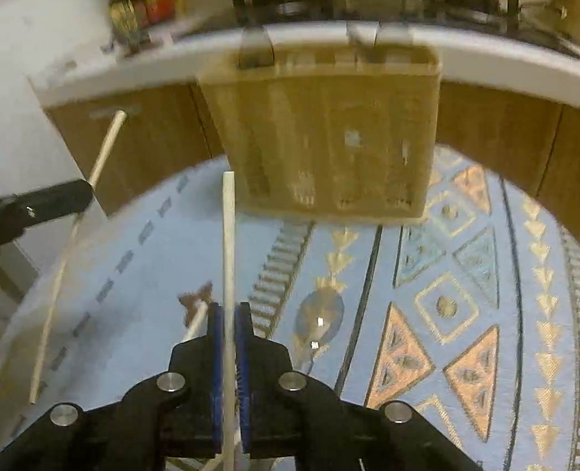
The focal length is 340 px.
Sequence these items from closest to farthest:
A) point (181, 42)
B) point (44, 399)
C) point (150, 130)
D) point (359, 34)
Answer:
point (44, 399)
point (359, 34)
point (181, 42)
point (150, 130)

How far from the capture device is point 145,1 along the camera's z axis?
0.701 metres

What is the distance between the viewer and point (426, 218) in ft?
0.976

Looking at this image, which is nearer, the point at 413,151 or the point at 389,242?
the point at 413,151

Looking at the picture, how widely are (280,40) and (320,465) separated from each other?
0.463 metres

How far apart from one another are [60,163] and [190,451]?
2.675 ft

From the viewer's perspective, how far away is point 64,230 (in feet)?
2.288

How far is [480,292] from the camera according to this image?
0.238 meters

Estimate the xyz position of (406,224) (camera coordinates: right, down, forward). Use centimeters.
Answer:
(10.5, -0.9, 29.5)

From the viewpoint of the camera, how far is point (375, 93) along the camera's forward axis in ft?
0.696

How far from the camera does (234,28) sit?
49.7 cm

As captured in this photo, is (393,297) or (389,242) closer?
(393,297)

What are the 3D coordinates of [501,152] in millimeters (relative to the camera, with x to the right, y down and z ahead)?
(334, -123, 444)

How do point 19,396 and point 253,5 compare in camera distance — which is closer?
point 19,396

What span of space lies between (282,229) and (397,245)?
106 millimetres

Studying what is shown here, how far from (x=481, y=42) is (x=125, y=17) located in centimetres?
79.2

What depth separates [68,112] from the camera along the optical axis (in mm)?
579

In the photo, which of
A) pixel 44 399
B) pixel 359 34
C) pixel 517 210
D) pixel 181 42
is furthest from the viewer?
pixel 181 42

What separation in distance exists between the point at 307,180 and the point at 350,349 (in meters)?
0.142

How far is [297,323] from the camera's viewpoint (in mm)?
246

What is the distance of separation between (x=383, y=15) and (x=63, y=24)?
28.33 inches

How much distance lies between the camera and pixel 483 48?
335mm

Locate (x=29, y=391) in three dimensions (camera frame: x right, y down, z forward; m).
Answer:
(-0.227, 0.145, 0.216)
